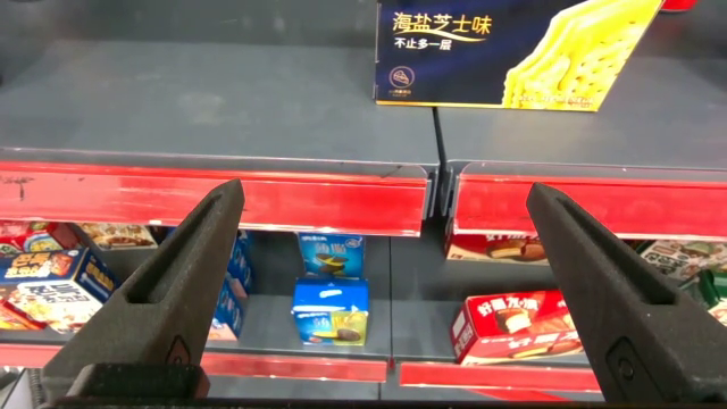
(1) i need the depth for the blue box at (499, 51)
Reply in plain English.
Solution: The range from the camera to the blue box at (499, 51) is 23.6 cm.
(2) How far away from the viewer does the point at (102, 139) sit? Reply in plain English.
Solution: From the viewpoint of this photo, the point at (102, 139) is 24.4 cm away.
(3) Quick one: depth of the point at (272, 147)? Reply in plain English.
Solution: From the viewpoint of this photo, the point at (272, 147) is 24.1 cm away.
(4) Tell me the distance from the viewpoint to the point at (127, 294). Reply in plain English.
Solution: The depth of the point at (127, 294) is 7.7 cm.
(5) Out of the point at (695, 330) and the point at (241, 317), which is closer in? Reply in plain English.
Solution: The point at (695, 330) and the point at (241, 317) differ in depth, and the closer of them is the point at (695, 330).
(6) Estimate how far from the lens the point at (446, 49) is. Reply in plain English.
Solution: The point at (446, 49) appears at a camera distance of 23.8 cm.
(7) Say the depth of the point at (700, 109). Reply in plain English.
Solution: Seen from the camera, the point at (700, 109) lies at a depth of 26.7 cm.
